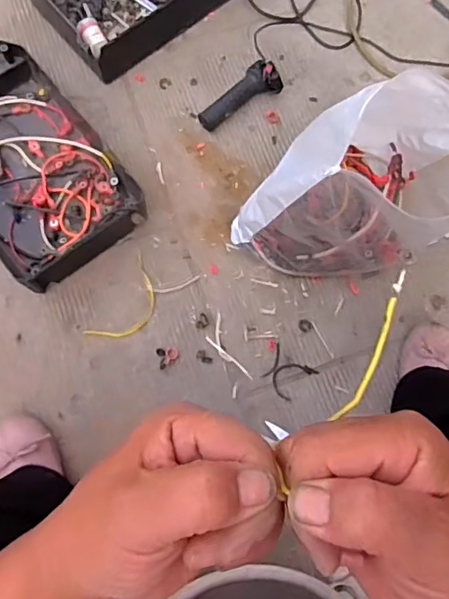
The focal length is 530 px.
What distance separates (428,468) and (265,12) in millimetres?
888

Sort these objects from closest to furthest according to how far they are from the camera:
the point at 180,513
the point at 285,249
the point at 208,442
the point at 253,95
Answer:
the point at 180,513
the point at 208,442
the point at 285,249
the point at 253,95

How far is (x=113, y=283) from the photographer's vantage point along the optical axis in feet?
2.60

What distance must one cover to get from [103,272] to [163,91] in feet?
1.04

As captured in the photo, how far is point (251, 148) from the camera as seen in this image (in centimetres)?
85.0

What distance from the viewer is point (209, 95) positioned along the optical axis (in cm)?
86.8

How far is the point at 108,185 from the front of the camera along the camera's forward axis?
0.81m

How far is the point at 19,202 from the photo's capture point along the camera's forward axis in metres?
0.80

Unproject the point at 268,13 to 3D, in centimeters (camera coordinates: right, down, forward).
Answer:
(7.4, -48.6, 89.6)

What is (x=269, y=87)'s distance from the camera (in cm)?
83.9

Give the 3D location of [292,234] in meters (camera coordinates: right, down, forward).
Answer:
(0.091, -0.086, 0.705)

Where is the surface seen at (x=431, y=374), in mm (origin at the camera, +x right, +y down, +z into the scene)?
(265, 96, 686)

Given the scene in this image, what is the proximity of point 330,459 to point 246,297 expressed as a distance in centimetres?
59.3

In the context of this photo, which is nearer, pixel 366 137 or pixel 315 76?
pixel 366 137

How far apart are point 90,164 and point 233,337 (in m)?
0.34

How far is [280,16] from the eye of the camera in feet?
2.93

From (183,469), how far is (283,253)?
59.0 cm

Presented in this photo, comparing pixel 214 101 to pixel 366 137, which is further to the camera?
pixel 214 101

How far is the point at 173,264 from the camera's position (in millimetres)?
802

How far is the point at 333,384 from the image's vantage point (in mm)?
776

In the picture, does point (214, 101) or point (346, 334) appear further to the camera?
point (214, 101)

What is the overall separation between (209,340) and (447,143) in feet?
1.35

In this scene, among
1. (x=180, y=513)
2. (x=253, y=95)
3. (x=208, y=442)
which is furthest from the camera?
(x=253, y=95)
